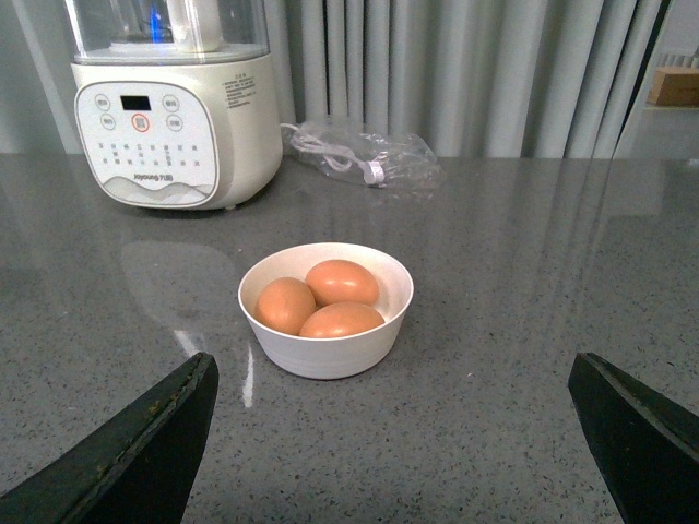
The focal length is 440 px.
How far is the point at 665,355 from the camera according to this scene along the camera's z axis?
11.72 inches

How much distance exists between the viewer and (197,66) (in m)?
0.411

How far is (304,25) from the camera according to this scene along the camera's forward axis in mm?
620

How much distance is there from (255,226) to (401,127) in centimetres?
33.8

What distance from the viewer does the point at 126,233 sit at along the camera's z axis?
0.475m

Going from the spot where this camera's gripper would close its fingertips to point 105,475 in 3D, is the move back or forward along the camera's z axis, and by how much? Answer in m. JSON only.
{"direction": "back", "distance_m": 0.036}

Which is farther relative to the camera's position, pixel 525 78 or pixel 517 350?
pixel 525 78

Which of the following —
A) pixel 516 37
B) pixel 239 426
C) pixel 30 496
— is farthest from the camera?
pixel 516 37

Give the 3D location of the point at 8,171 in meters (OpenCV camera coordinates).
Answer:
(-0.536, -0.150, 0.674)

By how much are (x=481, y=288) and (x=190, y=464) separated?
0.320 m

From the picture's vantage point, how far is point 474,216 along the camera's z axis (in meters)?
0.506

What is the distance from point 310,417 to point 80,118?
0.394 m

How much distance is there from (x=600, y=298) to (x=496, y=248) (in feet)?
0.358

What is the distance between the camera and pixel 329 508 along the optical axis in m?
0.209

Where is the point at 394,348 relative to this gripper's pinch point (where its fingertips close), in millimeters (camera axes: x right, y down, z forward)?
(23, 35, 207)

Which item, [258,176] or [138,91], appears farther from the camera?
[258,176]

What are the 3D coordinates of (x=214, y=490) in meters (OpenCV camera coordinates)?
(-0.068, 0.112, 0.217)

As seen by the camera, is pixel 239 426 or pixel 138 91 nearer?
pixel 239 426

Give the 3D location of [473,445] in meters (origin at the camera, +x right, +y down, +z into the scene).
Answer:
(0.067, 0.098, 0.237)

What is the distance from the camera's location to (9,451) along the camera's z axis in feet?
0.781

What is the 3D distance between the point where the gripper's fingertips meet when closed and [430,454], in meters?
0.158

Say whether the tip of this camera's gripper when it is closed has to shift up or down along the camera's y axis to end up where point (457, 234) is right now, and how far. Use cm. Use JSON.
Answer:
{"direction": "up", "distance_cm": 5.8}

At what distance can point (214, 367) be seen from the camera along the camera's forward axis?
0.103 metres

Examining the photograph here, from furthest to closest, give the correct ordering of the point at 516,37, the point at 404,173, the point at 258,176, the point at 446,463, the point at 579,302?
the point at 516,37 > the point at 404,173 > the point at 258,176 > the point at 579,302 > the point at 446,463

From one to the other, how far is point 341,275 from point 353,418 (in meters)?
0.103

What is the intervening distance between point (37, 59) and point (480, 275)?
0.742 metres

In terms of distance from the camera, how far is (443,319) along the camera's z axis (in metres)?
0.337
